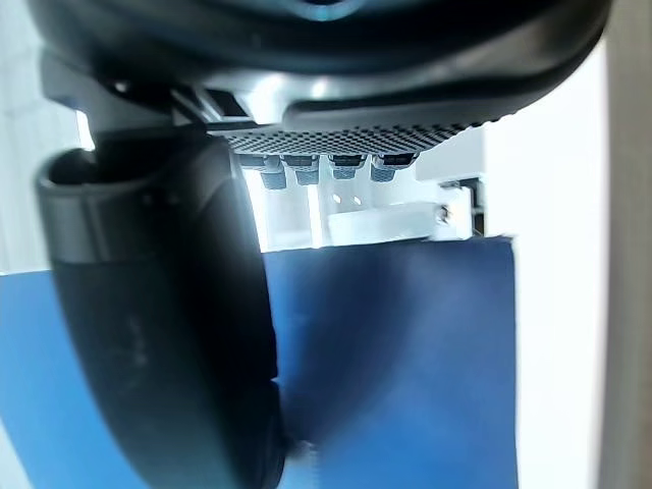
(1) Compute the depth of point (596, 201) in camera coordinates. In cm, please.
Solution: It's roughly 12.2 centimeters from the lens.
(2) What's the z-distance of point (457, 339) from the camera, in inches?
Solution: Roughly 3.6 inches from the viewpoint.
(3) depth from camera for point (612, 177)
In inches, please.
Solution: Maybe 4.7 inches.
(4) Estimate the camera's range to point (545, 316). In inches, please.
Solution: Roughly 6.7 inches from the viewpoint.
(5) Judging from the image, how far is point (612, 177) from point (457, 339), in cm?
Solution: The distance is about 9.5 centimeters.
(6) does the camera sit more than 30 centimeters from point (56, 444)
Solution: nope
